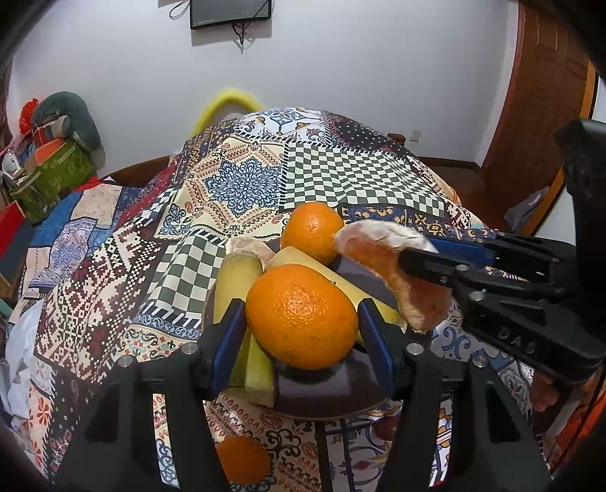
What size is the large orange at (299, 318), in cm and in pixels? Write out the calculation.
True span ~ 4.5 cm
Edge pixels: (270, 354), (330, 281)
Apparent span = sqrt((330 - 270)**2 + (354 - 281)**2) = 94 px
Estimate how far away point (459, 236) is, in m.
0.272
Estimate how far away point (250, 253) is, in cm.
17.8
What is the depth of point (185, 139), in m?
1.138
